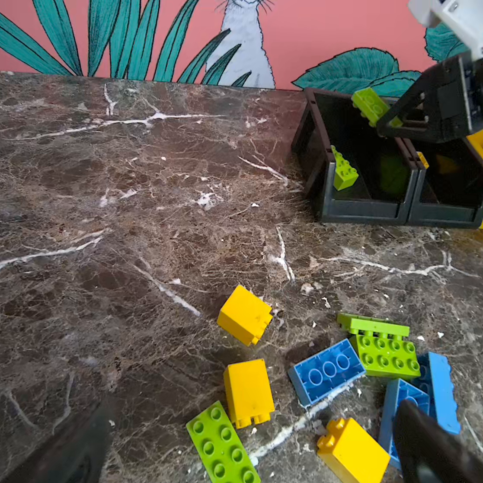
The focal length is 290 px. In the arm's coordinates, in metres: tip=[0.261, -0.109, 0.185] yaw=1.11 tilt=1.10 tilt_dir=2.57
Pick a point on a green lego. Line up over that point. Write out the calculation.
Green lego: pixel (225, 460)
Spot straight below the gripper: (200, 450)
Error right in the image ≈ 0.020 m
Error up in the image ≈ -0.006 m
Image right, in the arm's axes = (cos(yaw), sin(yaw)) = (cos(1.11), sin(1.11)) = (0.445, 0.896)
Image up, in the arm's axes = (-sin(yaw), cos(yaw)) = (-0.896, 0.445)
Move = error right × image right + error up × image up = 0.020 × (0.445, 0.896) + (-0.006) × (-0.896, 0.445) = (0.014, 0.015) m
New position = tip + move = (0.261, -0.109) + (0.014, 0.015) = (0.275, -0.094) m
Distance to move = √(0.014² + 0.015²) = 0.021 m
Lined up already (within 0.02 m)? 0.021 ≥ 0.02, so no
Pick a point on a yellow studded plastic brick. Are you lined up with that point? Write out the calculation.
Yellow studded plastic brick: pixel (352, 455)
Spot straight below the gripper: (200, 450)
Error right in the image ≈ 0.116 m
Error up in the image ≈ -0.004 m
Image right, in the arm's axes = (cos(yaw), sin(yaw)) = (cos(1.11), sin(1.11)) = (0.445, 0.896)
Image up, in the arm's axes = (-sin(yaw), cos(yaw)) = (-0.896, 0.445)
Move = error right × image right + error up × image up = 0.116 × (0.445, 0.896) + (-0.004) × (-0.896, 0.445) = (0.055, 0.102) m
New position = tip + move = (0.261, -0.109) + (0.055, 0.102) = (0.316, -0.007) m
Distance to move = √(0.055² + 0.102²) = 0.116 m
Lined up (within 0.02 m)? 0.116 ≥ 0.02, so no
